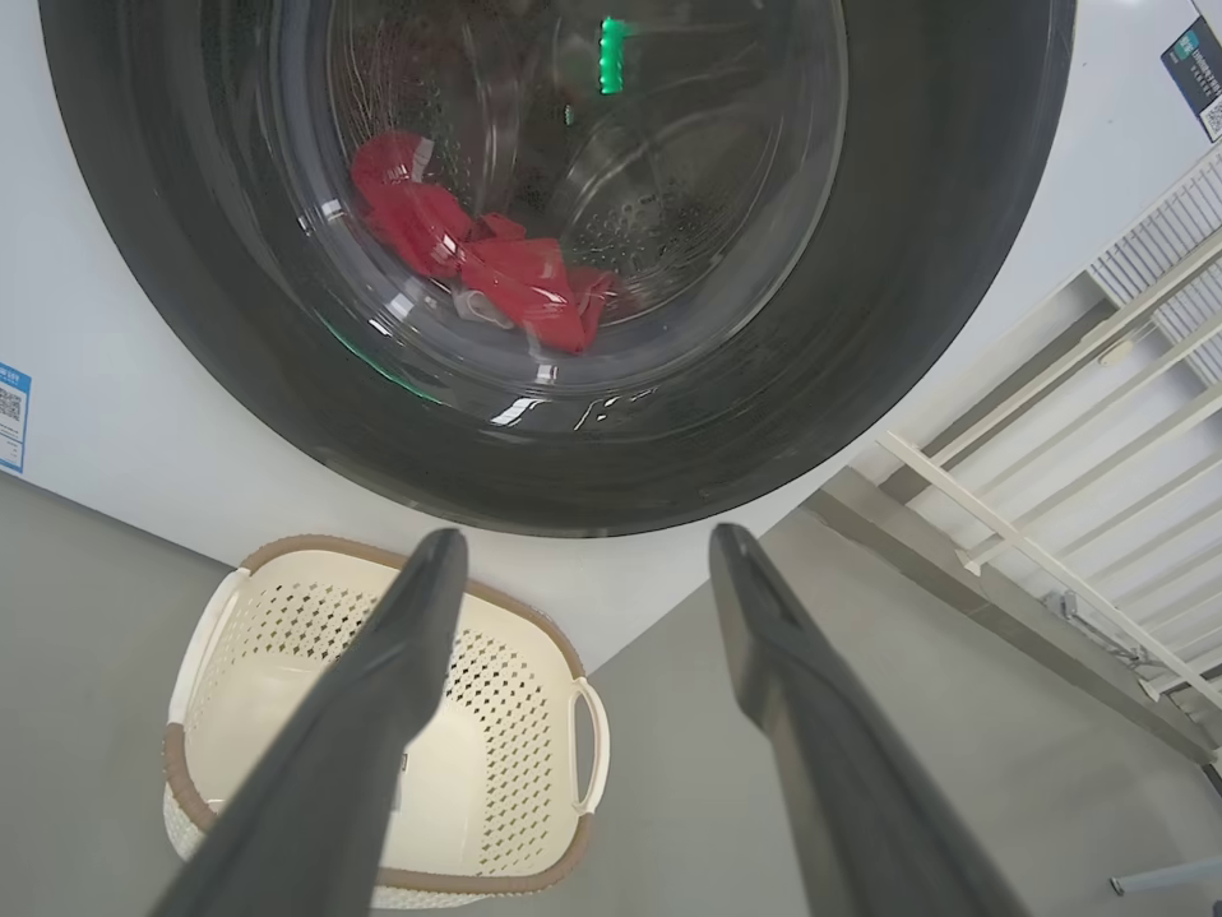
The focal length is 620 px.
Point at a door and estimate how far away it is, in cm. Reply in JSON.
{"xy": [190, 319], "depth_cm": 36.3}
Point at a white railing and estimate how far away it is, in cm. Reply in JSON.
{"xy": [1172, 445], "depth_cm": 126.8}
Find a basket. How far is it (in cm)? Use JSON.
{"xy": [209, 637], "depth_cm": 38.2}
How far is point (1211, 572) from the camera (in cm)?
144.0
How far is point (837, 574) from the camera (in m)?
1.301
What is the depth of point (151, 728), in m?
0.448
